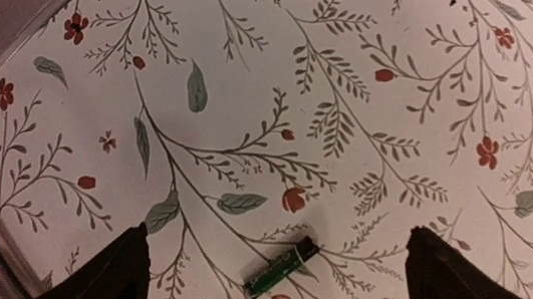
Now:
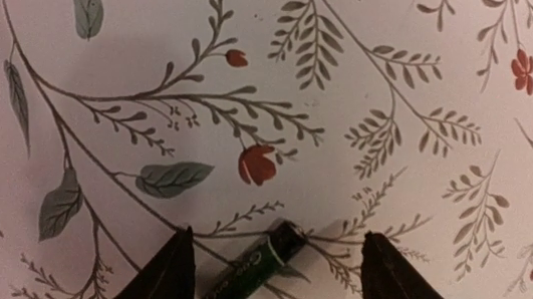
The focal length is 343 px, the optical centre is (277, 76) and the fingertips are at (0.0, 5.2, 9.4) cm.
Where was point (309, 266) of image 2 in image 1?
[319, 269]
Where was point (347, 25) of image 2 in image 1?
[358, 119]
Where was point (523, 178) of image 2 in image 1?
[483, 230]
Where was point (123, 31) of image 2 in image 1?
[219, 111]
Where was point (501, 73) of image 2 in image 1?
[467, 153]
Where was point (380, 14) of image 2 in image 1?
[380, 112]
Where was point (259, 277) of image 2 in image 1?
[286, 269]
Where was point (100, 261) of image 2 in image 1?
[183, 252]
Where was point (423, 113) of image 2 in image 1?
[403, 178]
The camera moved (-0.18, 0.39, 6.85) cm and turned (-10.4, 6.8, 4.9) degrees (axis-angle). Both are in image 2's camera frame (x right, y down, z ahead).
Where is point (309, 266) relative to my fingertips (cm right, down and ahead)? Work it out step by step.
In image 1: (319, 269)
Lens distortion: too large to triangulate
Depth by eye ≈ 10.1 cm
Right of the camera ≈ 1.0 cm
Down from the camera ≈ 6.3 cm
Offset = (right, down, depth) - fingertips = (1.0, 6.3, 10.1) - (0.0, 5.2, 9.4) = (1.0, 1.1, 0.7) cm
Between the fingers? maybe
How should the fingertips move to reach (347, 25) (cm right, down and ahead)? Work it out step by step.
In image 1: (358, 119)
Lens distortion: small
With the camera's turn undone = (358, 119) rotated by (10.4, -6.8, -4.9) degrees = (316, 51)
Parallax in x = 316 - 347 = -31 px
Pixels from centre = 316 - 277 = 39 px
Depth = (focal length * move right - pixels from centre * move ahead) / parallax = (343 * (-0.18) - 39 * 6.85) / (-31) = (-61.74 - 267.15) / (-31) = -328.89 / (-31) = 10.6 cm
Right of the camera = (x - centre x) * depth / focal length = (347 - 277) * 10.6 / 343 = 2.2 cm
Down from the camera = (y - centre y) * depth / focal length = (25 - 76) * 10.6 / 343 = -1.6 cm
Offset = (right, down, depth) - fingertips = (2.2, -1.6, 10.6) - (0.0, 5.2, 9.4) = (2.2, -6.8, 1.2) cm
Between the fingers? no
